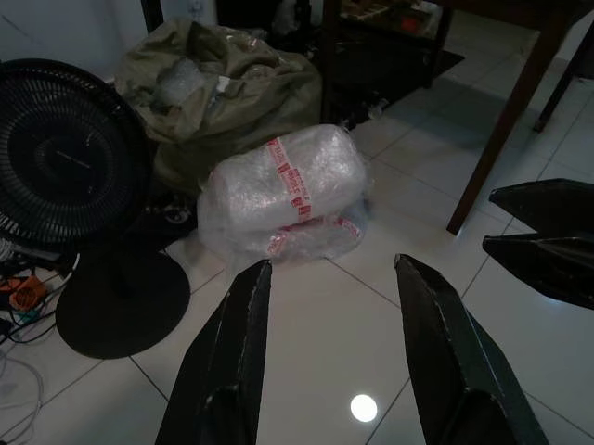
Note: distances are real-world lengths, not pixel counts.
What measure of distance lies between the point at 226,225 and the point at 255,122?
0.944 ft

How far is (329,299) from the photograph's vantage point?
1008 mm

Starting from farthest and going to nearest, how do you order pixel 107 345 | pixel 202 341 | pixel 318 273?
1. pixel 318 273
2. pixel 107 345
3. pixel 202 341

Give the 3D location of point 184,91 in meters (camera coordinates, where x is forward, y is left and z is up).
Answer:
(0.970, 0.302, 0.338)

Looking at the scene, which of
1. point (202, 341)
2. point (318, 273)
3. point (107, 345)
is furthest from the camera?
point (318, 273)

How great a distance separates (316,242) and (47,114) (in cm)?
67.8

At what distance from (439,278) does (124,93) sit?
0.939 m

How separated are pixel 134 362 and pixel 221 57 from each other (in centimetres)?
85.1

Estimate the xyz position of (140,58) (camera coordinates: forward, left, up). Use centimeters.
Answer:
(97.4, 41.7, 42.5)

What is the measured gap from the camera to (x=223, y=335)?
76 mm

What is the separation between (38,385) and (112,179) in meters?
0.475

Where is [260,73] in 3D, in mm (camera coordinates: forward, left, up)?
(998, 108, 394)

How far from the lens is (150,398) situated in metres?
0.792

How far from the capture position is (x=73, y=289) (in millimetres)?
939

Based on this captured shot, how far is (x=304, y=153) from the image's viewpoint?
997 mm

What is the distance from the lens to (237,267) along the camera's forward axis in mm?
1017

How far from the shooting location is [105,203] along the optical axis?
69.9 centimetres

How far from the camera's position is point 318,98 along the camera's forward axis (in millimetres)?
1157

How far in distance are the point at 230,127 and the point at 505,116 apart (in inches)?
27.25

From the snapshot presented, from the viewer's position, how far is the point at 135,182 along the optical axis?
2.445 feet

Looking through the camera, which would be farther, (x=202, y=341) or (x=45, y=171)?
(x=45, y=171)

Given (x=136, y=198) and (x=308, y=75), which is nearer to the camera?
(x=136, y=198)
